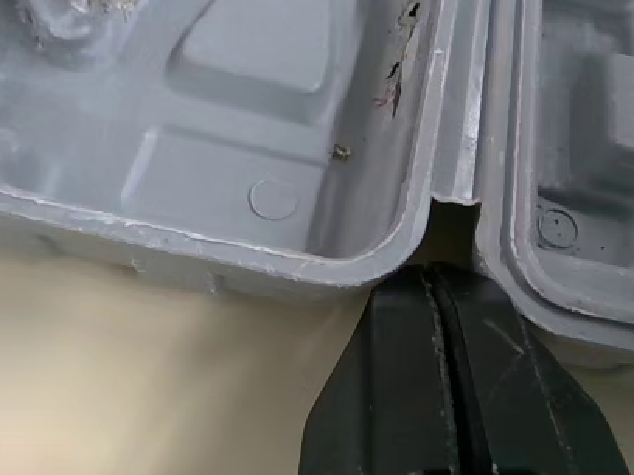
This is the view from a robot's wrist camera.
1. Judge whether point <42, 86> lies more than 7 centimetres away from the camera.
Yes.
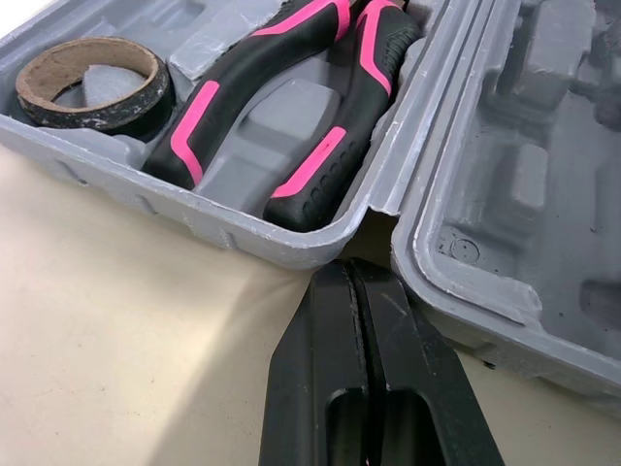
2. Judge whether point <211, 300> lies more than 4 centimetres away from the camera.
Yes.
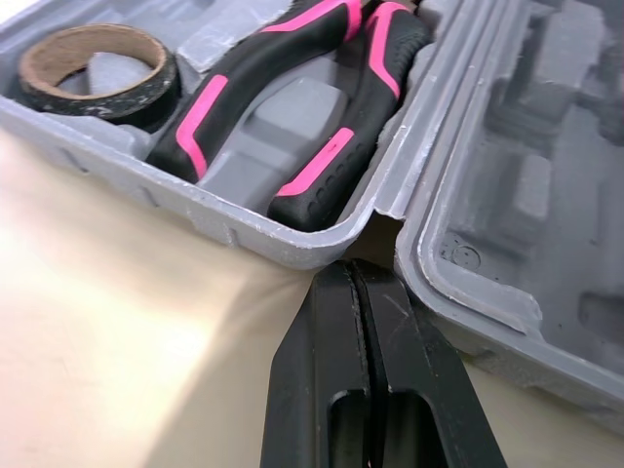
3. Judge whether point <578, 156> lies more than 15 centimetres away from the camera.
No.
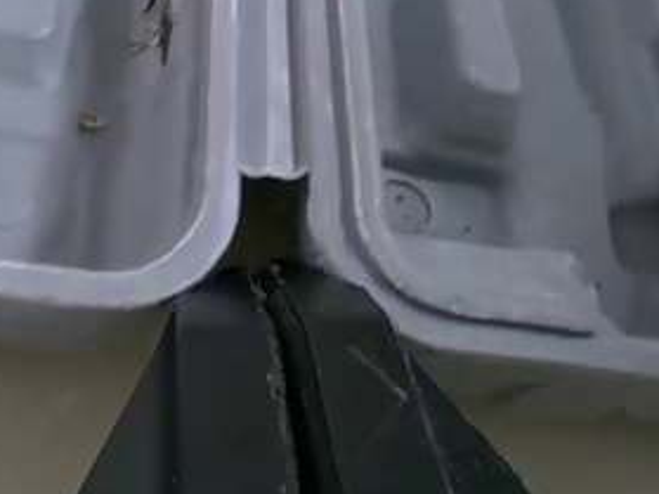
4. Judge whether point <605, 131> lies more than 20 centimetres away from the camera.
No.
